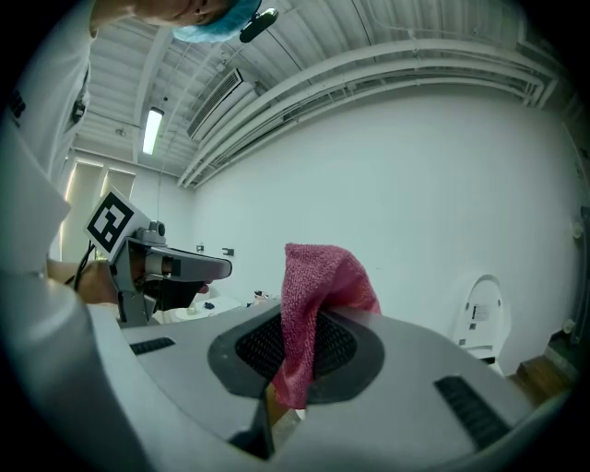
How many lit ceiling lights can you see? One
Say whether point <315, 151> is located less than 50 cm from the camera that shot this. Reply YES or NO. NO
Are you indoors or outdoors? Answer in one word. Indoors
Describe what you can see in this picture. A fuzzy pink cloth is held in my gripper in a white-walled room, with a person in a blue cap beside me and another gripper-like device bearing a black-and-white square marker on the left.
